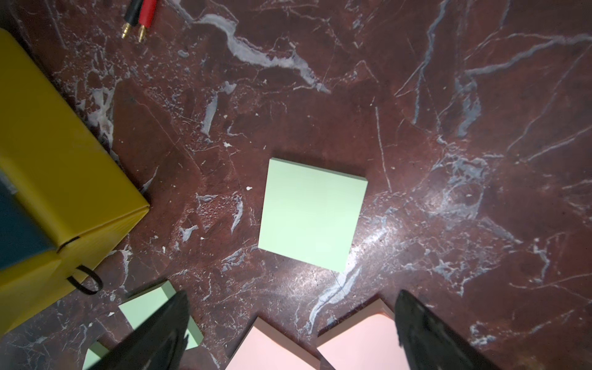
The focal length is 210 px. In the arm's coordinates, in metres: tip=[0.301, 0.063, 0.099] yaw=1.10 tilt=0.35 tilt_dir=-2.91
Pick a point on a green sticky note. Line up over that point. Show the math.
Green sticky note: at (313, 199)
Going straight down, the gripper lands at: (314, 227)
Gap right in the picture ≈ -0.002 m
Gap up in the picture ≈ 0.023 m
Picture right, in the arm's axes = (cos(yaw), sin(yaw)) = (cos(1.10), sin(1.10)) = (0.454, 0.891)
Picture up, in the arm's axes = (-sin(yaw), cos(yaw)) = (-0.891, 0.454)
Move = gap right · picture right + gap up · picture up = -0.002 · (0.454, 0.891) + 0.023 · (-0.891, 0.454) = (-0.021, 0.009) m
Goal = tip + move = (0.301, 0.063) + (-0.021, 0.009) = (0.280, 0.072) m
Distance to move = √((-0.021)² + 0.009²) = 0.023 m
Lined up before the move (within 0.02 m)? 0.023 ≥ 0.02, so no
